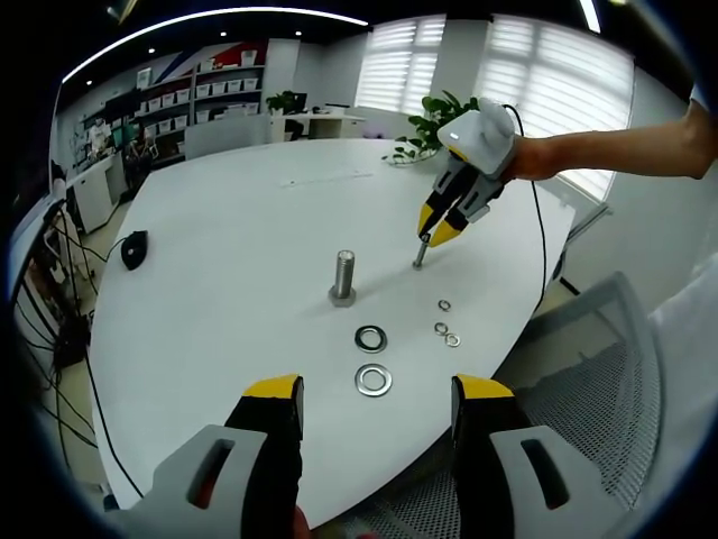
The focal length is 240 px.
Operator: Straight-line distance, pixel <261, 305> to pixel <222, 124>? Report lengths in centimetres. Roughly is fine. Answer in a sentence.
Robot: It comes to 103 cm.
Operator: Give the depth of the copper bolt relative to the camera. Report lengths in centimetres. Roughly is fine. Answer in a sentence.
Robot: No copper bolt in view, so I can't say.
Operator: Check which of pixel <200, 270> and pixel <325, 339> is farther from the camera. Answer in a sentence.
Robot: Pixel <200, 270> is farther.
Operator: What distance is there between pixel <315, 279> and the large bolt at <342, 277>? Report lengths in centimetres. Roughly is fine. Tell me briefly.
Robot: Looks like 7 cm.
Operator: Give a pixel on the small bolt, and its distance along the optical axis in centimetres.
Robot: <420, 254>, 35 cm
